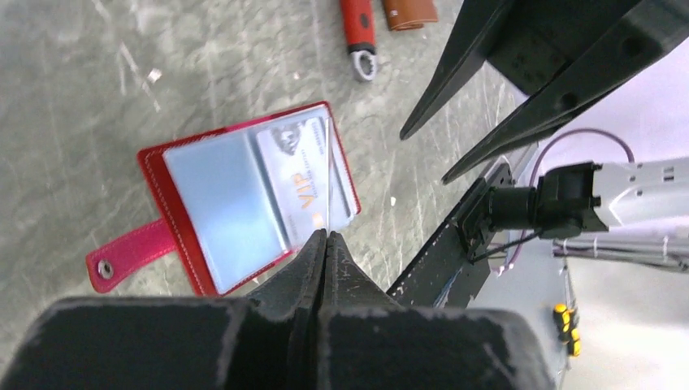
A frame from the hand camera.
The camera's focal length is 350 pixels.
direct distance the surface at (269, 84)–the surface at (242, 172) (m) = 0.079
direct distance the surface at (171, 91)–the surface at (556, 53) (m) = 0.219
direct distance the surface at (652, 26)–the surface at (89, 119) (m) = 0.258
excess range of the surface at (242, 172) relative to the surface at (652, 26) (m) = 0.109
distant one of the surface at (171, 91), the surface at (269, 84) = surface at (269, 84)
